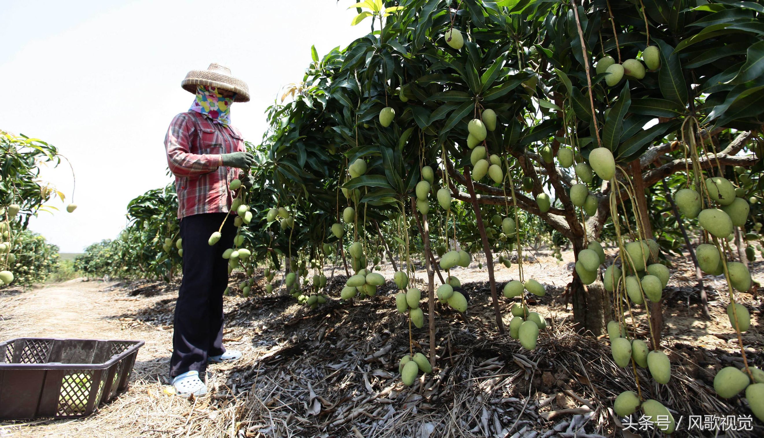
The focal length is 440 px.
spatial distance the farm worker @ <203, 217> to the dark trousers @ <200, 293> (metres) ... 0.4
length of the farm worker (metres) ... 1.7
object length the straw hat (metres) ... 0.3
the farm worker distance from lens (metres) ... 2.3
